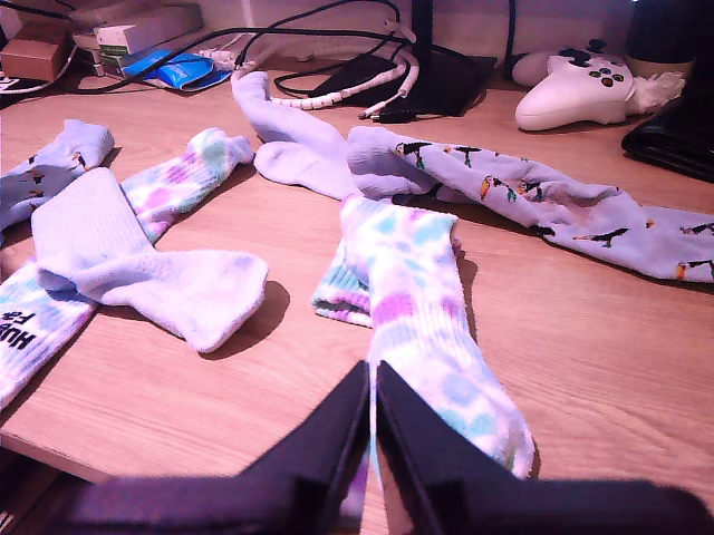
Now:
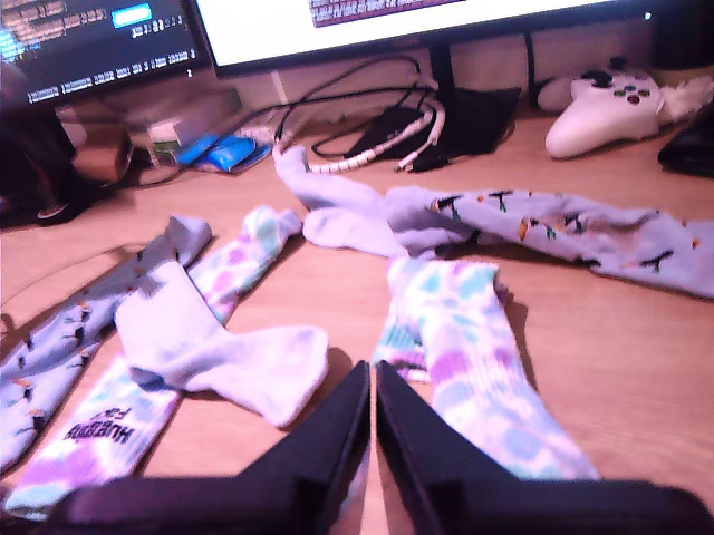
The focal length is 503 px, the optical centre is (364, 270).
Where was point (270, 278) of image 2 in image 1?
[211, 203]
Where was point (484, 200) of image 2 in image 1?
[451, 152]
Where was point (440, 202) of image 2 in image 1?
[405, 146]
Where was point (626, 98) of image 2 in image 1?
[600, 80]
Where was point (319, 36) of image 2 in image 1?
out of view
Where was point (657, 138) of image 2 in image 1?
[622, 126]
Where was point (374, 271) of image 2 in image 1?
[324, 212]
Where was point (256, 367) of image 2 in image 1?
[183, 288]
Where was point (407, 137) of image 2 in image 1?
[377, 85]
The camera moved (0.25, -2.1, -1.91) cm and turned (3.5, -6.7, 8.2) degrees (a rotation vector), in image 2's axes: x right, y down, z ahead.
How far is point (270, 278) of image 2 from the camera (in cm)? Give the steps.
Match in image 1: (211, 203)
Lens distortion: small
Without the rotation = (211, 203) rotated by (-3.5, 6.7, -8.2) degrees = (268, 253)
Parallax in y = 253 - 278 = -25 px
Pixels from centre = 253 - 270 = -17 px
Depth = (focal length * move down - pixels from centre * move ahead) / parallax = (503 * (-2.1) - (-17) * (-1.91)) / (-25) = (-1056.3 - 32.47) / (-25) = -1088.77 / (-25) = 43.6 cm
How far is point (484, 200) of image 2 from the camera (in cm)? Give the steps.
Match in image 1: (451, 152)
Lens distortion: small
Without the rotation = (451, 152) rotated by (-3.5, 6.7, -8.2) degrees = (495, 166)
Parallax in y = 166 - 200 = -34 px
Pixels from centre = 166 - 270 = -104 px
Depth = (focal length * move down - pixels from centre * move ahead) / parallax = (503 * (-2.1) - (-104) * (-1.91)) / (-34) = (-1056.3 - 198.64) / (-34) = -1254.94 / (-34) = 36.9 cm
